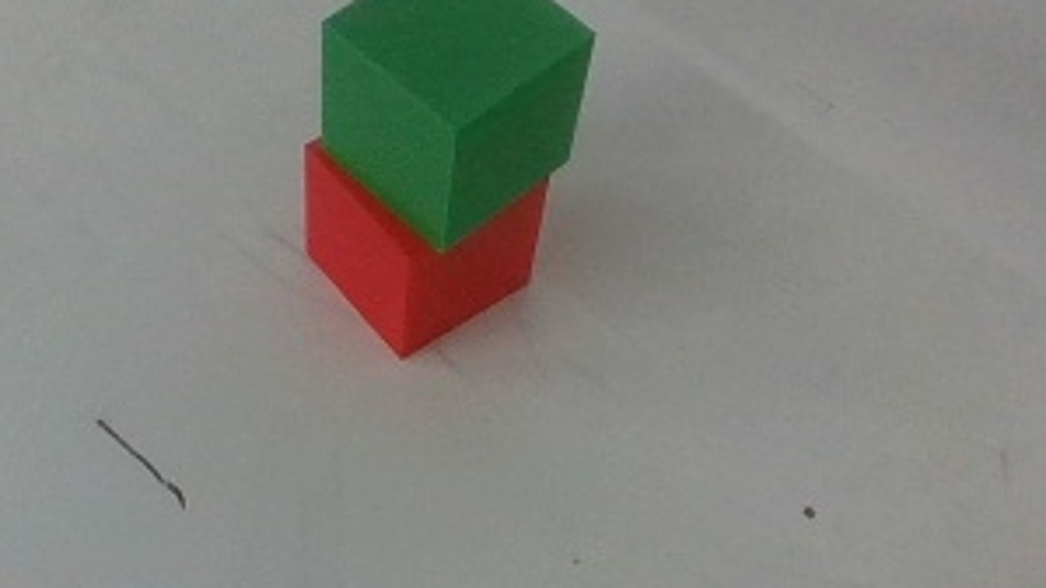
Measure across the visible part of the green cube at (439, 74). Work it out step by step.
Actual size ≈ 6.8 cm
Edges: (359, 2), (549, 172)
Size in the image = sqrt((549 - 359)^2 + (172 - 2)^2) = 255 px
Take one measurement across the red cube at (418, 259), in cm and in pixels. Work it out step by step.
Actual size ≈ 6.8 cm
Edges: (307, 239), (528, 279)
Size in the image = sqrt((528 - 307)^2 + (279 - 239)^2) = 225 px
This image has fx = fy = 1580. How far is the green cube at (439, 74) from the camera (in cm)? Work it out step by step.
Depth = focal length * actual size / size in the image = 1580 * 6.8 / 255 = 42.1 cm
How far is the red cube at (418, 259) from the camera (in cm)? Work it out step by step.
Depth = focal length * actual size / size in the image = 1580 * 6.8 / 225 = 47.8 cm
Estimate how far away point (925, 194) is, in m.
0.50
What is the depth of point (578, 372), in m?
0.47
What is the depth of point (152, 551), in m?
0.44
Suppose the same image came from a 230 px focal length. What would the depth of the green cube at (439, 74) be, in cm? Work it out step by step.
Depth = focal length * actual size / size in the image = 230 * 6.8 / 255 = 6.1 cm
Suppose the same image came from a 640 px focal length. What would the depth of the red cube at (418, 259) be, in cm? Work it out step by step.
Depth = focal length * actual size / size in the image = 640 * 6.8 / 225 = 19.3 cm
